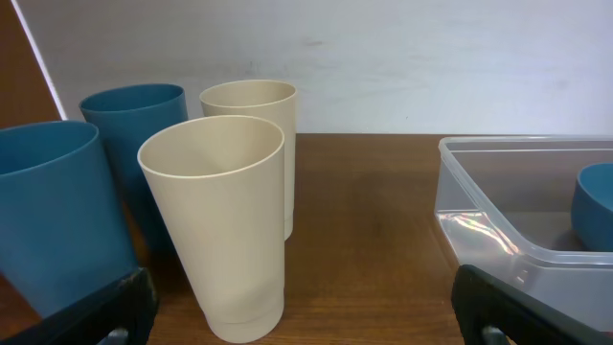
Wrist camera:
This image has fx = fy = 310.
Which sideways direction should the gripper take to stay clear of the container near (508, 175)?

Left.

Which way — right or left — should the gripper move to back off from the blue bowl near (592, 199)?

Left.

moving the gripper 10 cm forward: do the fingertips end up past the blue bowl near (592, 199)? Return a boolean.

False

